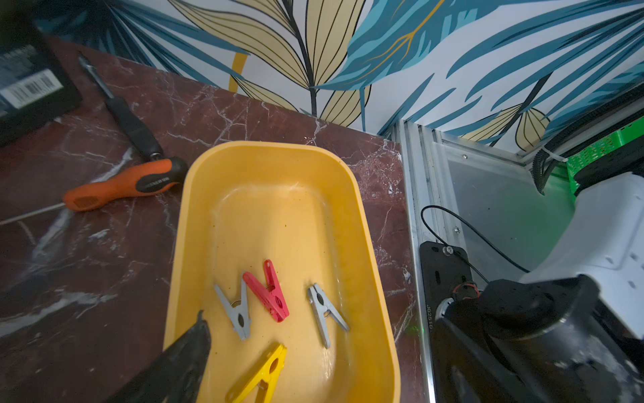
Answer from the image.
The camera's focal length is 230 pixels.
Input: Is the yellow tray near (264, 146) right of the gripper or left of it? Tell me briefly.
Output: The lateral correction needed for the yellow tray near (264, 146) is to the left.
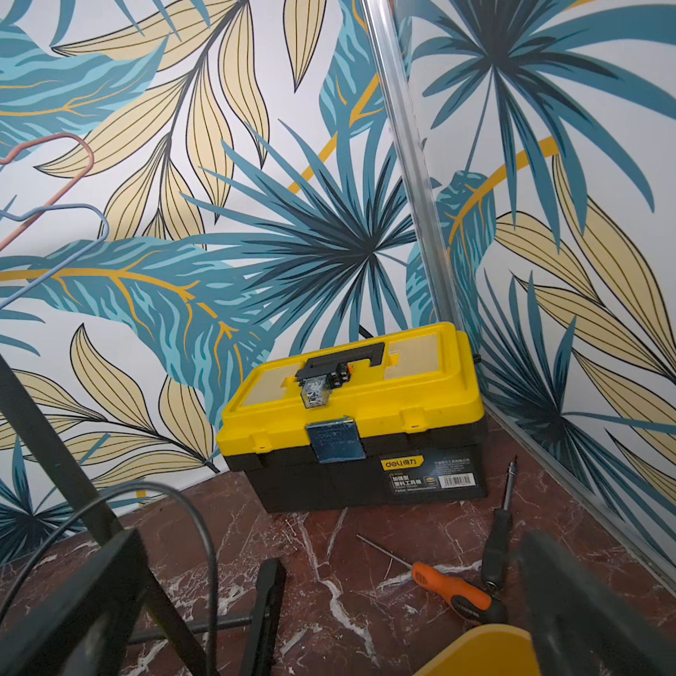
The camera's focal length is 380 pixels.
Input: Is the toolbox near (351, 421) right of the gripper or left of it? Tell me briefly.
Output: The lateral correction needed for the toolbox near (351, 421) is to the right.
